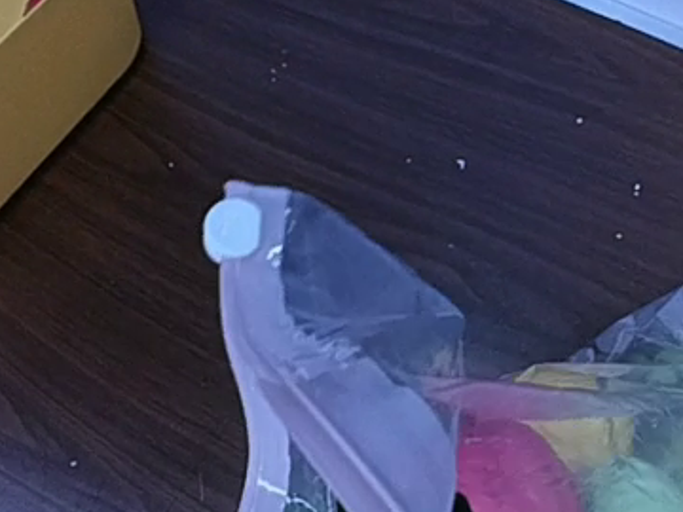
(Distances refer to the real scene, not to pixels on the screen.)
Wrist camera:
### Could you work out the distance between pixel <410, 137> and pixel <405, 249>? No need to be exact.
7 cm.

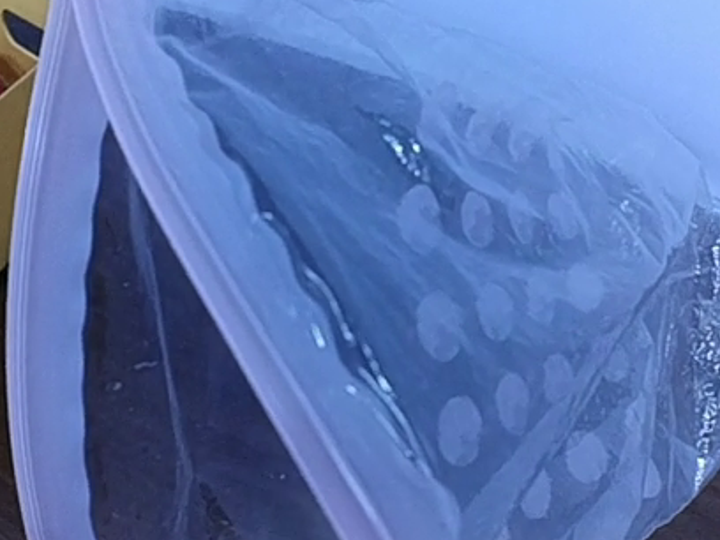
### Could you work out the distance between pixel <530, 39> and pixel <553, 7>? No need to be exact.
3 cm.

